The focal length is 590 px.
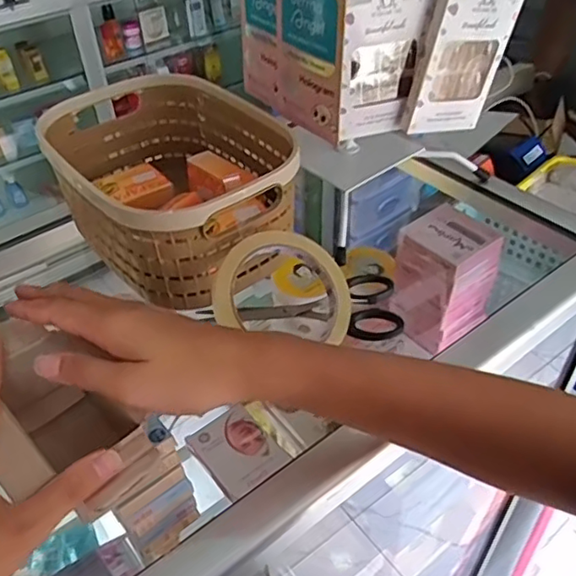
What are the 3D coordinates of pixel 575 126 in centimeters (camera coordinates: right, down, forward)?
(53.6, -30.1, 112.7)

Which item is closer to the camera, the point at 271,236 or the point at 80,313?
the point at 80,313

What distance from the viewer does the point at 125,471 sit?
0.979 ft

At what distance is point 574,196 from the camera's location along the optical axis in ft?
2.87

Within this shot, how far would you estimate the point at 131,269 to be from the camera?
450mm

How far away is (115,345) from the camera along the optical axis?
0.31 metres

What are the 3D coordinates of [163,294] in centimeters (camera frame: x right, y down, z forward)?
(-9.4, 0.5, 44.5)

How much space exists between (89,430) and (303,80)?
303 millimetres

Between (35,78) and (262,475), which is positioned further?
(35,78)

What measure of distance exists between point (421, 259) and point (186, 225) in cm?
29.2

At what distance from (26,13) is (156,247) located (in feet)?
4.82

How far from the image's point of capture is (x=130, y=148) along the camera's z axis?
22.67 inches

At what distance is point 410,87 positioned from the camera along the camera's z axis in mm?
464

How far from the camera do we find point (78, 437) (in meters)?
0.38

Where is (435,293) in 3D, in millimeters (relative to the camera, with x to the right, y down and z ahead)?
(151, 6, 614)

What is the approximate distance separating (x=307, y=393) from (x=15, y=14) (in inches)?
64.06

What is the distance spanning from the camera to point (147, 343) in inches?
12.14

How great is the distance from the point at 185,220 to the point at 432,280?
12.04 inches

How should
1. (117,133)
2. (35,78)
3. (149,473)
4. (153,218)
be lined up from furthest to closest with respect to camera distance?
1. (35,78)
2. (117,133)
3. (153,218)
4. (149,473)

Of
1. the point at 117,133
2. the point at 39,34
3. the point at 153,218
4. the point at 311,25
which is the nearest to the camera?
the point at 153,218

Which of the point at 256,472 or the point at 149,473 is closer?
the point at 149,473

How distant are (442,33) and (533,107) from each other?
2.645ft

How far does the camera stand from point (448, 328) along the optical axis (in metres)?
0.64
